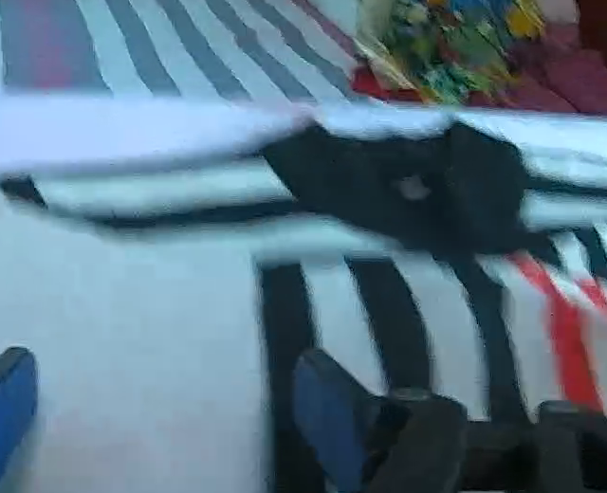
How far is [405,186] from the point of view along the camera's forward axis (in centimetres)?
33.4

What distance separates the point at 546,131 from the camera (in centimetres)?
44.0

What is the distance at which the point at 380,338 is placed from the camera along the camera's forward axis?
23.0 centimetres

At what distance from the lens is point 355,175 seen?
32.8 centimetres

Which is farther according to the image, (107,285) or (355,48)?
(355,48)

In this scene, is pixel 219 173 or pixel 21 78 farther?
pixel 21 78

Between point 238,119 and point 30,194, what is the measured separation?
126 mm

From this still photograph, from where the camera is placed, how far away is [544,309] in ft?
0.87

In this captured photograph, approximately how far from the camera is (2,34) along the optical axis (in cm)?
101.5

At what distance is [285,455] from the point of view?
187mm

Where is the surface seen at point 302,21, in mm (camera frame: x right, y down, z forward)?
(5, -446, 1354)

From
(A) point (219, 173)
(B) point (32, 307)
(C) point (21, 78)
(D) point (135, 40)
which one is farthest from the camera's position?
(D) point (135, 40)

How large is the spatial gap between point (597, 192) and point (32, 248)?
1.007 ft

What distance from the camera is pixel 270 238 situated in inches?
10.66

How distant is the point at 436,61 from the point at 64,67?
683 mm

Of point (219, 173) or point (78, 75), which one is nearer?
point (219, 173)

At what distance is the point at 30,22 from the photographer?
108.5 cm

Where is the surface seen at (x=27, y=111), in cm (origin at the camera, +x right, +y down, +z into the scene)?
(-13.0, -6.4, 31.2)

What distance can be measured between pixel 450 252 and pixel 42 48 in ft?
2.97

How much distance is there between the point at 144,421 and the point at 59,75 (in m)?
0.87

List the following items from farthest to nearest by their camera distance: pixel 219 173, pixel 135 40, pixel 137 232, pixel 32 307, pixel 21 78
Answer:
pixel 135 40 → pixel 21 78 → pixel 219 173 → pixel 137 232 → pixel 32 307

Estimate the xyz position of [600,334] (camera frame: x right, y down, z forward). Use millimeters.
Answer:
(120, 36, 262)

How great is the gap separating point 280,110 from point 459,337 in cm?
17.6
